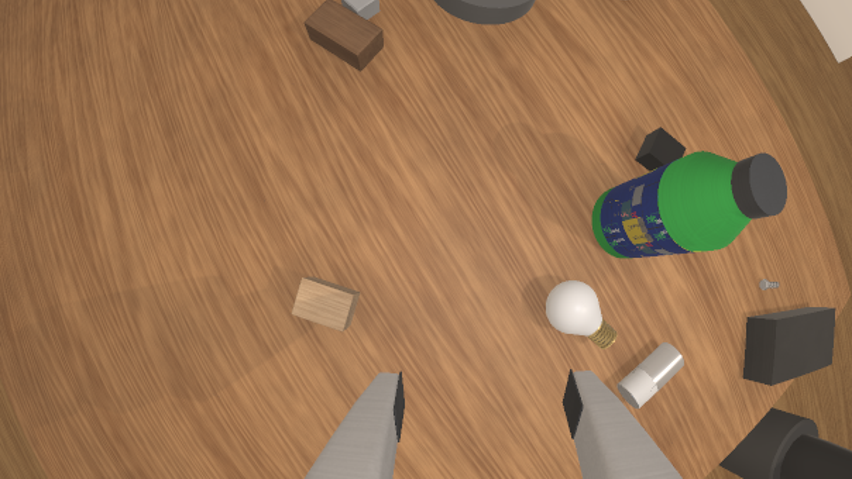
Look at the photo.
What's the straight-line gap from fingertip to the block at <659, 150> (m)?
0.241 meters.
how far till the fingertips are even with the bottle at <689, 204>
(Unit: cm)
Approximately 7.5 centimeters.
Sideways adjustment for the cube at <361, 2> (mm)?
Close to 83 millimeters to the left.
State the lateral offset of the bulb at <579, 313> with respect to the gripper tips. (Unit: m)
It's 0.067 meters to the right.
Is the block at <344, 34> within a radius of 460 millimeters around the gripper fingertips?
yes
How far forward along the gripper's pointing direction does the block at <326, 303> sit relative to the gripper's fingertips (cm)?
About 9.5 centimeters along the axis.
